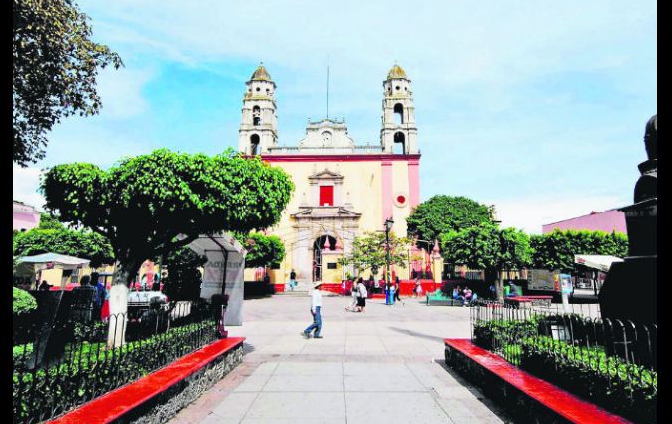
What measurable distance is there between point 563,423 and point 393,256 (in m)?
25.7

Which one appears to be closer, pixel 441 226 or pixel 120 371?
pixel 120 371

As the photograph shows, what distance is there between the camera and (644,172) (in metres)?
5.45

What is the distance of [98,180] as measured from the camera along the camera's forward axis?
7030mm

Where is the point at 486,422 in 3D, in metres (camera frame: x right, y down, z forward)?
(1.58, 2.22, 4.55)

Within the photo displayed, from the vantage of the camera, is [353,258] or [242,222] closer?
[242,222]

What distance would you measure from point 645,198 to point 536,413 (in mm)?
3046

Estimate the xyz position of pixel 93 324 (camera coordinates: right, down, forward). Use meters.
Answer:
(-4.20, 1.95, 7.43)

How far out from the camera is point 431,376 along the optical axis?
6.64 metres

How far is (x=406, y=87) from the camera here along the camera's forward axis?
3811 cm

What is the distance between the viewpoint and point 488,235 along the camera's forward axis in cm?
2266

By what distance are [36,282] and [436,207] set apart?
27825 mm

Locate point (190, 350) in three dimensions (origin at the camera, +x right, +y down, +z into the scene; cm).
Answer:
(-216, 206, 639)

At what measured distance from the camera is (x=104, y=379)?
412 centimetres

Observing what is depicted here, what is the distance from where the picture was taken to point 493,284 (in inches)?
967

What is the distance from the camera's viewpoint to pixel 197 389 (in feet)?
17.9

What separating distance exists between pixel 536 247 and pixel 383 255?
35.0ft

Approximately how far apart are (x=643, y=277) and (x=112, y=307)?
7.13 meters

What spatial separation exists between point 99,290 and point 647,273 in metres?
12.3

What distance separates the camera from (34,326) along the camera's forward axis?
5.41 metres

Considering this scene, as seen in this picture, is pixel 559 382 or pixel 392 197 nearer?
pixel 559 382

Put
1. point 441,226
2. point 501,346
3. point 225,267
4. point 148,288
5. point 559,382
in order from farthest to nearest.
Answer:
point 441,226 → point 148,288 → point 225,267 → point 501,346 → point 559,382

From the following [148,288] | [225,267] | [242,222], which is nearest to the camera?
[242,222]
